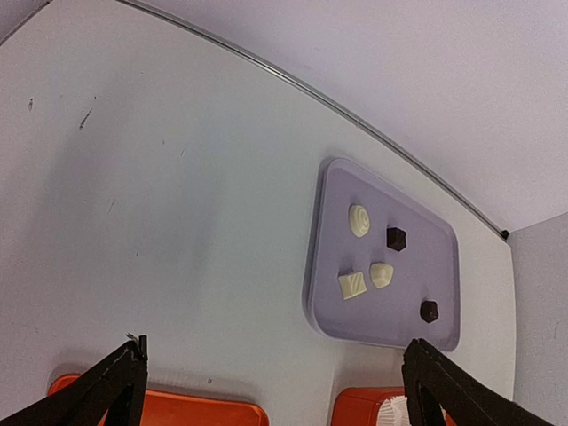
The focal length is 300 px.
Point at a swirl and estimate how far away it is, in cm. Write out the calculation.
Pixel: (359, 222)
Edge pixels: (358, 205), (361, 236)
Apparent size = √((361 - 358)² + (236 - 205)²) = 31 px
Physical size ≈ 3.8 cm
Distance = focal length · physical size / apparent size = 300 · 3.8 / 31 = 36.8 cm
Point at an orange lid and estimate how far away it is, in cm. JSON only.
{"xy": [164, 408], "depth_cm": 19.3}
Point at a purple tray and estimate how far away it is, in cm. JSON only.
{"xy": [382, 317], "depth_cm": 33.7}
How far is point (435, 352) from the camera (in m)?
0.08
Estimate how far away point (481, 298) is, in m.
0.49
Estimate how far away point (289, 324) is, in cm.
27.7
